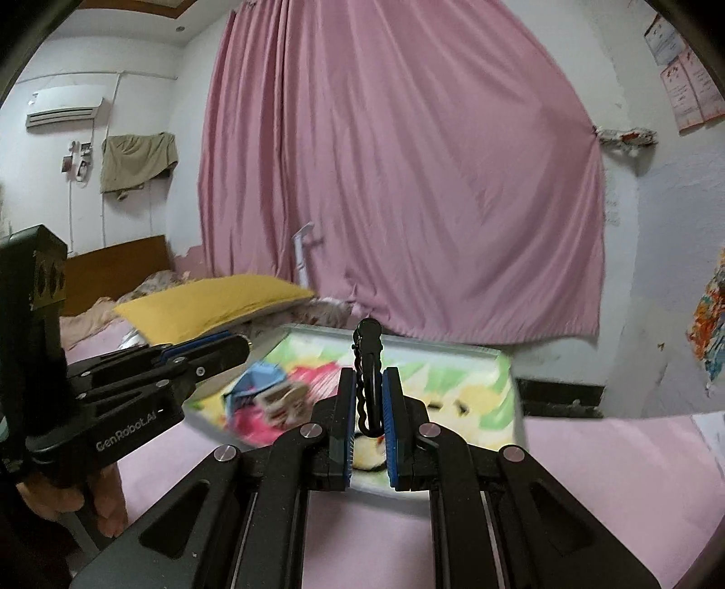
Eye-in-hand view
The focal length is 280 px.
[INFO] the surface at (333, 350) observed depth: 0.43 m.
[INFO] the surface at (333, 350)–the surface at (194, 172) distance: 2.21 m.
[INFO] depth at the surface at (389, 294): 1.41 m.
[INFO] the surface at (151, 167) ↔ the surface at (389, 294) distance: 2.40 m.
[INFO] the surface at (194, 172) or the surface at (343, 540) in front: The surface at (343, 540).
